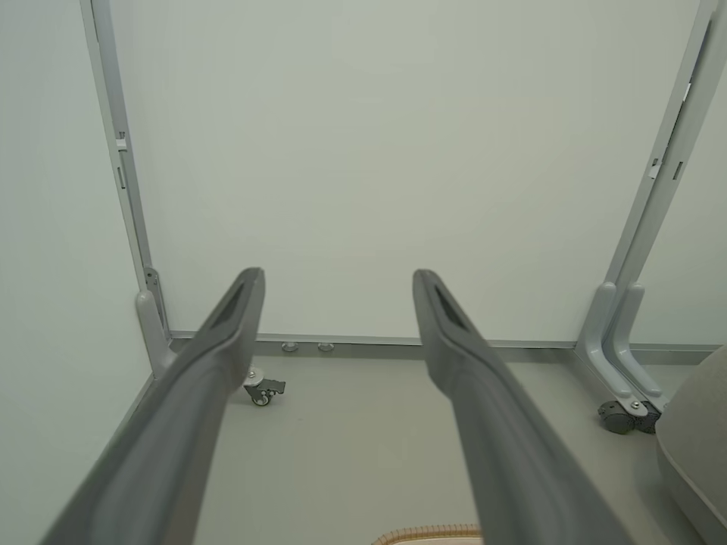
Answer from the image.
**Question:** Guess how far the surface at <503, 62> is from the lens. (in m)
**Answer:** 0.603 meters

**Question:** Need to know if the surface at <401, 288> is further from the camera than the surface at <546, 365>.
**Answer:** no

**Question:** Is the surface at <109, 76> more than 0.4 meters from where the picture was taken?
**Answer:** yes

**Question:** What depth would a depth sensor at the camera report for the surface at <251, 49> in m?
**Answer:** 0.550 meters

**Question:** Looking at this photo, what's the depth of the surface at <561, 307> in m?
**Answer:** 0.838 meters

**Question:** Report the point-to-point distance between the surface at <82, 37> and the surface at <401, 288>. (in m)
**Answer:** 0.653 meters

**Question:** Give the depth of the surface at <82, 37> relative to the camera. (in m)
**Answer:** 0.408 meters

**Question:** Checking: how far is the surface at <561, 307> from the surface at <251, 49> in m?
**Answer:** 0.790 meters

